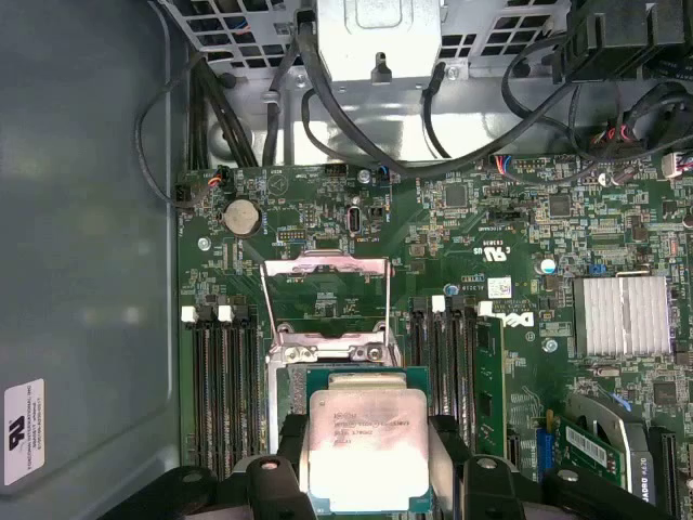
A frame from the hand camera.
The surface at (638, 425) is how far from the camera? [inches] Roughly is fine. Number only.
7
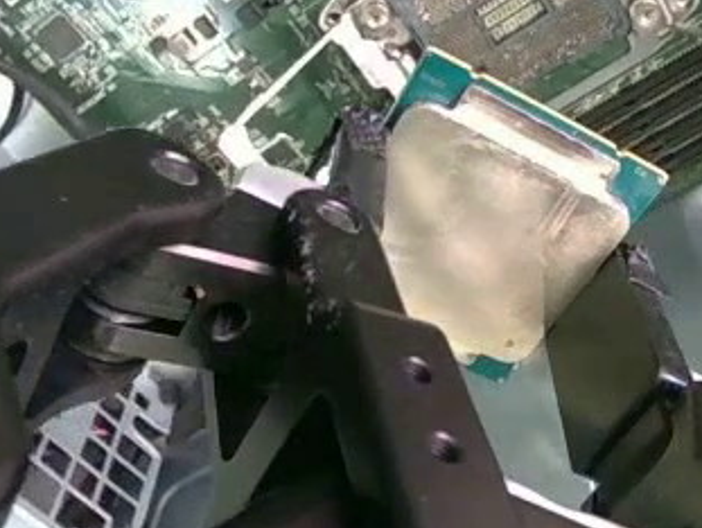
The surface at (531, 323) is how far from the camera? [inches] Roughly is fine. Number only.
6
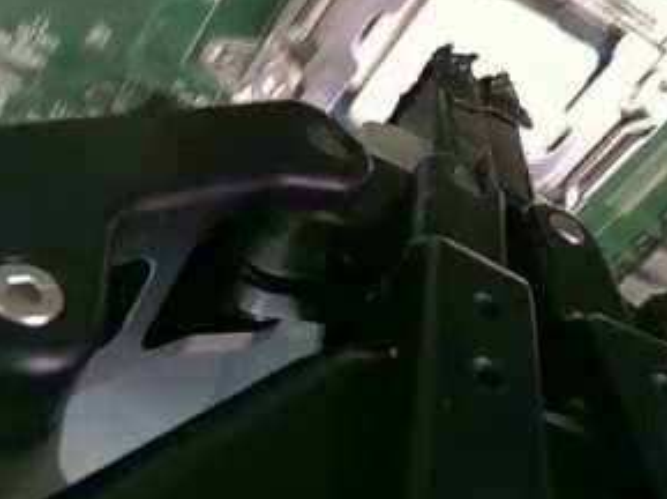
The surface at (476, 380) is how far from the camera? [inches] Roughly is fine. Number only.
3
